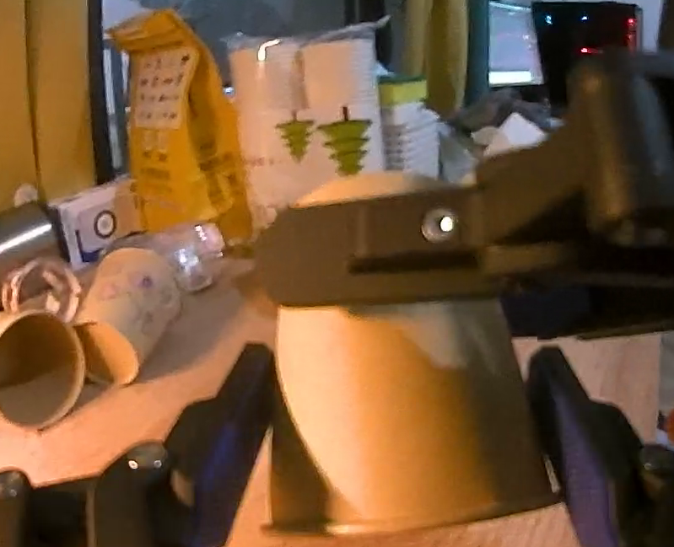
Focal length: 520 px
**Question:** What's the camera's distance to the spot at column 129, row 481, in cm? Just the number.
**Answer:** 7.5

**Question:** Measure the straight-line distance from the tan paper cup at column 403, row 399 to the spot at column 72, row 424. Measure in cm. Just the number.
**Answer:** 27.0

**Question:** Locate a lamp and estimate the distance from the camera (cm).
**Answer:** No lamp in view

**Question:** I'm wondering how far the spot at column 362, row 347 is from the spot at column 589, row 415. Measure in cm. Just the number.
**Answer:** 4.4

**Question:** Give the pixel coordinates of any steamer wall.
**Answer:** No steamer wall visible

